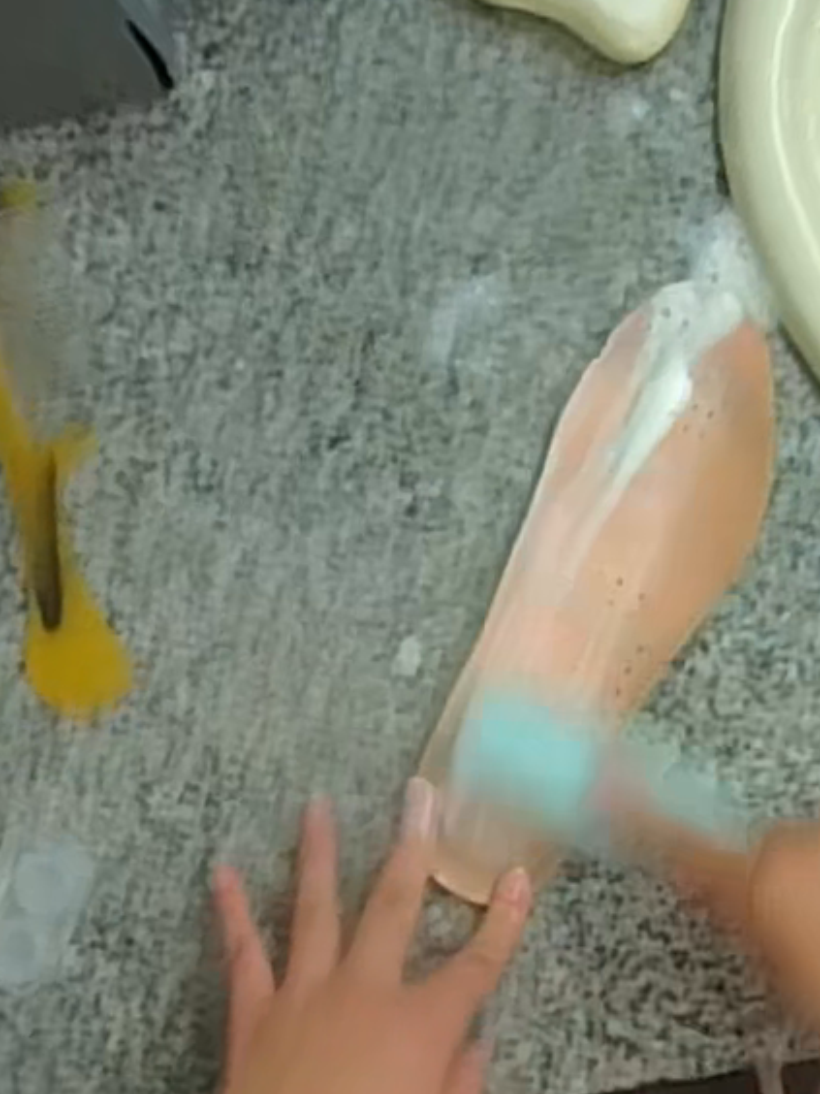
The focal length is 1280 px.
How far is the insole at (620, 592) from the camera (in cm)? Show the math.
Endpoints: (721, 291), (472, 904)
Actual size ≈ 24.6 cm
Size in pixels = √((721 − 472)² + (904 − 291)²) = 662 px
Depth = focal length × actual size / size in pixels = 1280 × 24.6 / 662 = 47.6 cm
